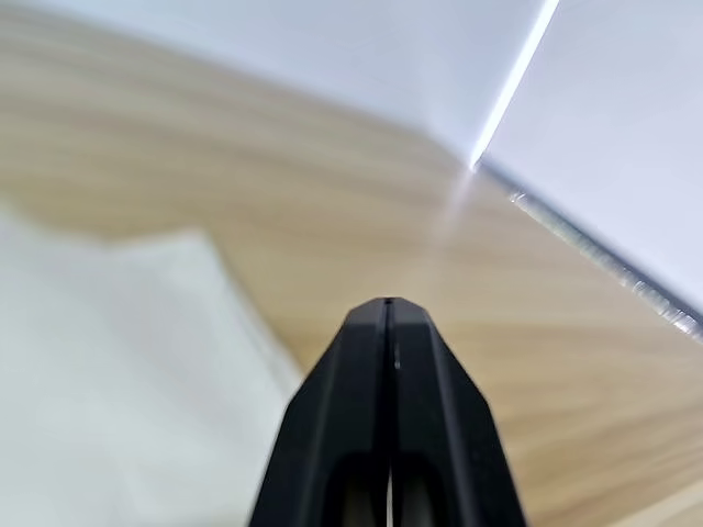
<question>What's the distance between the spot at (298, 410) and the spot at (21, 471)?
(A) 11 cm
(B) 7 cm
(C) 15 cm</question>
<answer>(A)</answer>
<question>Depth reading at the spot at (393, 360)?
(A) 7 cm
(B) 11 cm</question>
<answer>(A)</answer>
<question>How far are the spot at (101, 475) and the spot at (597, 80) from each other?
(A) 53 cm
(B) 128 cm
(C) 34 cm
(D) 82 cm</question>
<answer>(D)</answer>
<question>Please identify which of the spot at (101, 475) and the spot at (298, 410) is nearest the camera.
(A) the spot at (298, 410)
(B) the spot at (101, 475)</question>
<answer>(A)</answer>
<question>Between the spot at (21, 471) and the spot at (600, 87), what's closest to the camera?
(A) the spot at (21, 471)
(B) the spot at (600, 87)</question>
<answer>(A)</answer>
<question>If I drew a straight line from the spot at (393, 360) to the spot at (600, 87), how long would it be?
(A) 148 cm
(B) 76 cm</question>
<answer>(B)</answer>
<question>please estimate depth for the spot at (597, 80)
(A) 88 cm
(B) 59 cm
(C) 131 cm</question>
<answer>(B)</answer>
